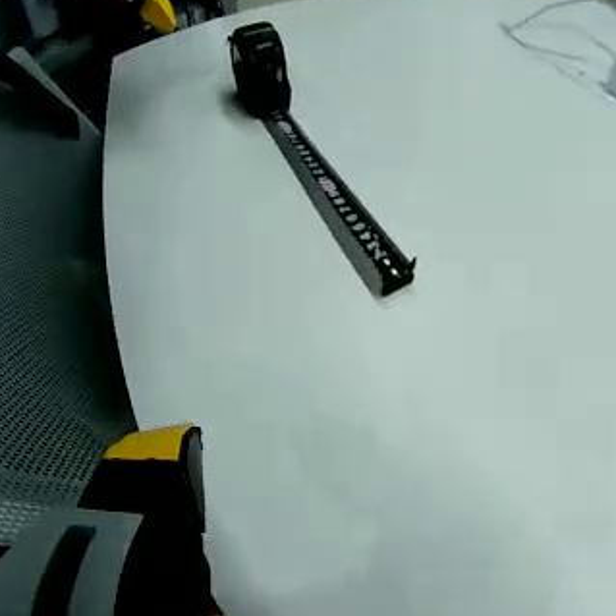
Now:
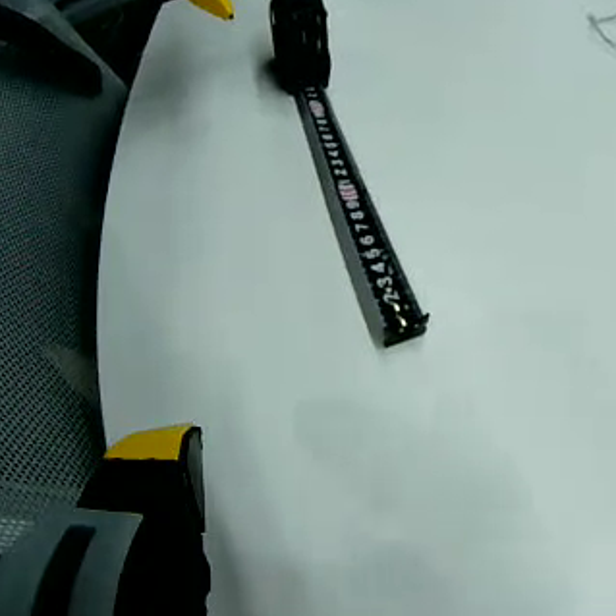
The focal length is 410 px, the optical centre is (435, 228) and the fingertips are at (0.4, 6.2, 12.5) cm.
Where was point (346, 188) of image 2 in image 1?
[326, 183]
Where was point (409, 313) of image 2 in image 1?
[399, 264]
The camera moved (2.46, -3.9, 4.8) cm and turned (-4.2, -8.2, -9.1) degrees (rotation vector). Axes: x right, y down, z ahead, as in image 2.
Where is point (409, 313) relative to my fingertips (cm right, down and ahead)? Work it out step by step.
Same point in image 1: (399, 264)
Lens distortion: small
Corrected for the turn = (399, 264) rotated by (4.2, 8.2, 9.1) degrees = (455, 232)
Disparity in y = 232 - 313 = -81 px
Pixels from centre = 232 - 228 = 4 px
Depth = (focal length * move down - pixels from centre * move ahead) / disparity = (410 * (-3.9) - 4 * 4.8) / (-81) = (-1599 - 19.2) / (-81) = -1618.2 / (-81) = 20.0 cm
Right of the camera = (x - centre x) * depth / focal length = (409 - 435) * 20.0 / 410 = -1.3 cm
Down from the camera = (y - centre y) * depth / focal length = (313 - 228) * 20.0 / 410 = 4.1 cm
From the fingertips = (right, down, depth) - fingertips = (-1.3, 4.1, 20.0) - (0.4, 6.2, 12.5) = (-1.7, -2.1, 7.5) cm
Between the fingers? no
